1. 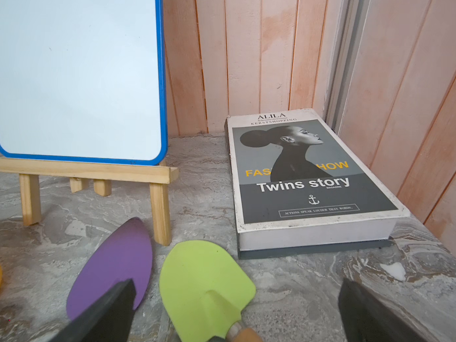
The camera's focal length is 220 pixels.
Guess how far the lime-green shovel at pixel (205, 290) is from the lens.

Close to 21.0 centimeters.

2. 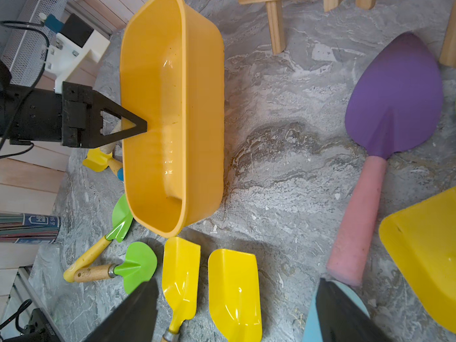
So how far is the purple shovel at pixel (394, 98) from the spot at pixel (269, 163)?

Estimated: 13.8 centimeters.

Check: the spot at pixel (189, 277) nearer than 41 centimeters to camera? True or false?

True.

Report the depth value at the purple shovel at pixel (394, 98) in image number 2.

Its depth is about 19.6 centimeters.

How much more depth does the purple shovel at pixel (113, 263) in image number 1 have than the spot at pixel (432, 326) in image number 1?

Something like 5.8 centimeters.

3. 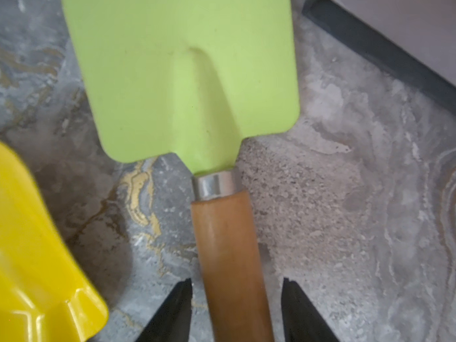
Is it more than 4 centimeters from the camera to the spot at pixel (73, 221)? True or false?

True.

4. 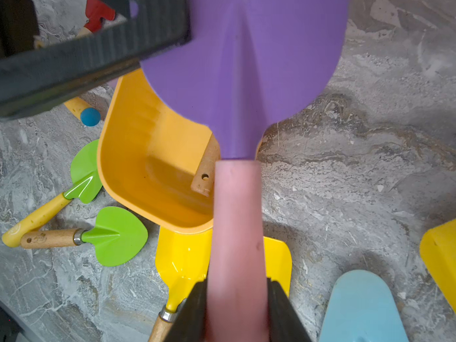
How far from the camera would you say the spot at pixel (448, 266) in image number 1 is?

About 21.1 centimeters.

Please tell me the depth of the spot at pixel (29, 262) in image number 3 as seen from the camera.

9.5 centimeters from the camera.

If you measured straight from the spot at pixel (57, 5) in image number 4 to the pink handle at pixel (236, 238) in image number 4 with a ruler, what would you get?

Estimated: 54.4 centimeters.

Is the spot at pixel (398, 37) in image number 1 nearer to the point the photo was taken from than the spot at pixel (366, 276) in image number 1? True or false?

False.

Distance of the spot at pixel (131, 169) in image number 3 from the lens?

That's 9.3 centimeters.

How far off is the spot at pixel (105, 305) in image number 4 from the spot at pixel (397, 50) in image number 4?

Approximately 43.7 centimeters.

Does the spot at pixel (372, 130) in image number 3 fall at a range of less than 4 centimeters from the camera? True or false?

False.

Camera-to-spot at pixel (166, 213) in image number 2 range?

I'd say 32.0 centimeters.

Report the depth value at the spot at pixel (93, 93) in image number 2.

About 26.9 centimeters from the camera.

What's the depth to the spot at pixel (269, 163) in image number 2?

Roughly 27.0 centimeters.

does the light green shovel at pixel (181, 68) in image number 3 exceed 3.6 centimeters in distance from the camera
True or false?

True.

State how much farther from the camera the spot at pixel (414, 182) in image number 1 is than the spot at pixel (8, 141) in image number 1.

The gap is 4.6 centimeters.

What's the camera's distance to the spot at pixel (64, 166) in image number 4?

36.0 centimeters, roughly.

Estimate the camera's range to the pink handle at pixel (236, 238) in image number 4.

Close to 7.4 centimeters.

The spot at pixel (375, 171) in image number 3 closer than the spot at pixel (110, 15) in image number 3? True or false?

False.

